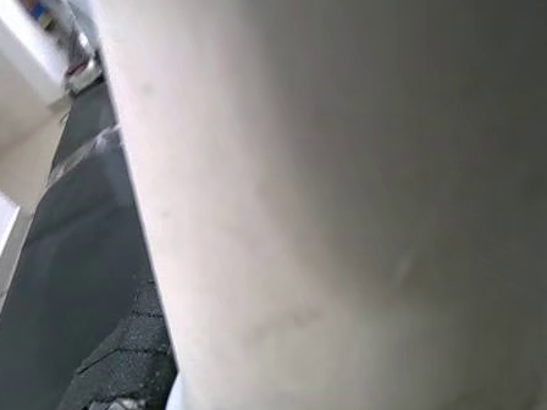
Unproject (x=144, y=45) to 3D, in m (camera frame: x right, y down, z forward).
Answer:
(-0.012, -0.015, 0.047)

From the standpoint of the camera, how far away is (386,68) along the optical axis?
4.0cm

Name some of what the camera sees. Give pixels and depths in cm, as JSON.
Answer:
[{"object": "leg", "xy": [369, 198], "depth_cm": 4.4}]

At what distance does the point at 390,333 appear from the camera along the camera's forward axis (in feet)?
0.166

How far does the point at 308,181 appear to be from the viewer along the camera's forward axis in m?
0.044

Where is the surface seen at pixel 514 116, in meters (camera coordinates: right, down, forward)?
(0.020, -0.007, 0.040)

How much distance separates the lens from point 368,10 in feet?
0.130

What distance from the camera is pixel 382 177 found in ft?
0.142

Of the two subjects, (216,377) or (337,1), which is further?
(216,377)

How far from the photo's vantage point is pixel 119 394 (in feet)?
0.211

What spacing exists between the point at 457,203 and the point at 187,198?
0.026 meters

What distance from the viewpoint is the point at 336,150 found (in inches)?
1.69

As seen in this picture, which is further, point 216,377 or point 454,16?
point 216,377

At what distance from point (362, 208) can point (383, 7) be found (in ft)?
0.055

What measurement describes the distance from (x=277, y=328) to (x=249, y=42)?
0.029 metres

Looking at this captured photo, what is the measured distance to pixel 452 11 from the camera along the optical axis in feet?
0.127
